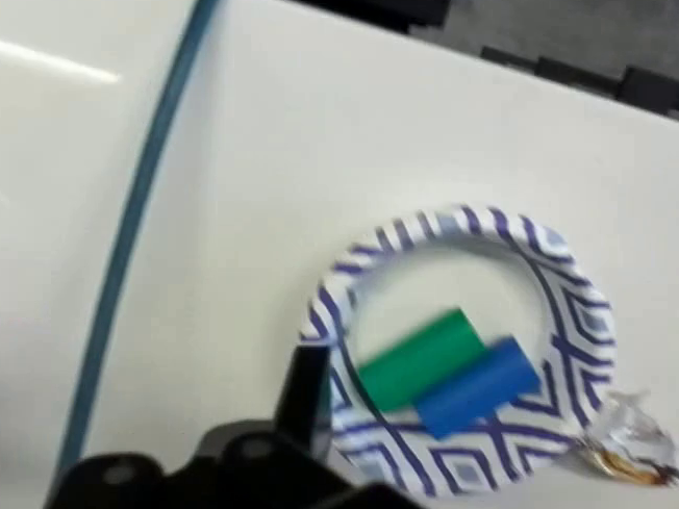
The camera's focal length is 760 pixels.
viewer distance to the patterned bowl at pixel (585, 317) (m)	0.355
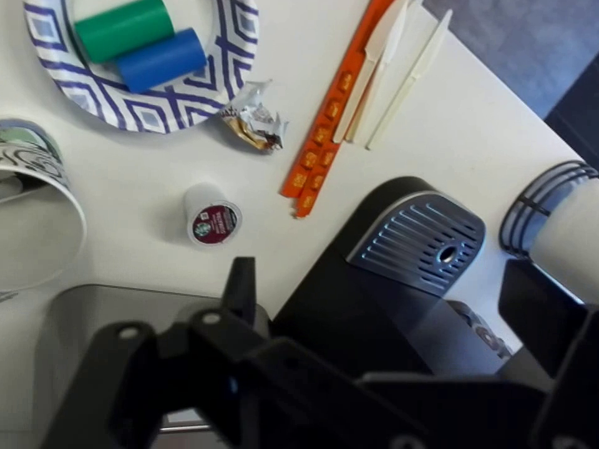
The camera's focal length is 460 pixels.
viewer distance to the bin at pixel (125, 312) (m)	0.413
